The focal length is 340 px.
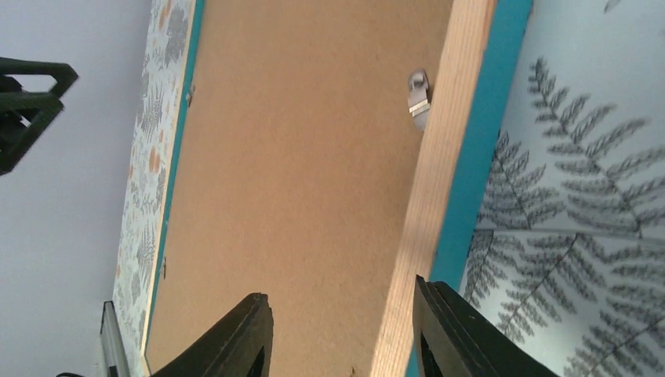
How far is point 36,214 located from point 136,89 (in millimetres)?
307

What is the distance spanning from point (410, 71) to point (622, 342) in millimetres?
103

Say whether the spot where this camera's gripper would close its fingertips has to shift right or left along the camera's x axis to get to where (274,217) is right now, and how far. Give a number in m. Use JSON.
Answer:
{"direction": "left", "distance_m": 0.037}

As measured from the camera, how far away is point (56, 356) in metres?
0.72

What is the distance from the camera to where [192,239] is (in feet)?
1.00

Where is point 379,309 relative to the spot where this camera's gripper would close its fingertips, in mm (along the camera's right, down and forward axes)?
(16, 12, 36)

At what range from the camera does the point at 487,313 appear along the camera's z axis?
10.7 centimetres

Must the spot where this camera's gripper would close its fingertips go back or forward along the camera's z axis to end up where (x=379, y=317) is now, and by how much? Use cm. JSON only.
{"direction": "forward", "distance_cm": 3.6}

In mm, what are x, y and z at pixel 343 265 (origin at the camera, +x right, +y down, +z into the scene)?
(4, 33, 149)

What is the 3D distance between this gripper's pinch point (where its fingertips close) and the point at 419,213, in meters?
0.04

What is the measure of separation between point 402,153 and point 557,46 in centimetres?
5.7

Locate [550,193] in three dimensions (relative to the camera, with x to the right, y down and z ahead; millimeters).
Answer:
(62, 1, 96)

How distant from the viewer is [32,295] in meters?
0.67

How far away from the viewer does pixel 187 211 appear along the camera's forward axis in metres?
0.32

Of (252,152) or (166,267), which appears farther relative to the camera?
(166,267)

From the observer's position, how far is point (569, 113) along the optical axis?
0.09 metres

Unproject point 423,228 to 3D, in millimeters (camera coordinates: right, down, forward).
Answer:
(30, 13, 114)

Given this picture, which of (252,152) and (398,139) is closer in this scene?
(398,139)

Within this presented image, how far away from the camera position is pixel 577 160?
91 mm

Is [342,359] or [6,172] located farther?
[6,172]

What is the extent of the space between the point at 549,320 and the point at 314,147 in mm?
120

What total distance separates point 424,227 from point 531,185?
3.4 cm

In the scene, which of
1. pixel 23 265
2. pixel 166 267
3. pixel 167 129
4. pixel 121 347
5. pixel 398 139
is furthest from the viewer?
pixel 23 265

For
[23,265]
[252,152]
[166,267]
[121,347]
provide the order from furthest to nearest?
[23,265], [121,347], [166,267], [252,152]

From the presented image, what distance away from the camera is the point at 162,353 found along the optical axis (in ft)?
1.11

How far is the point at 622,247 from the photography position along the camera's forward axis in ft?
0.27

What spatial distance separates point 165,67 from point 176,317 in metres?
0.37
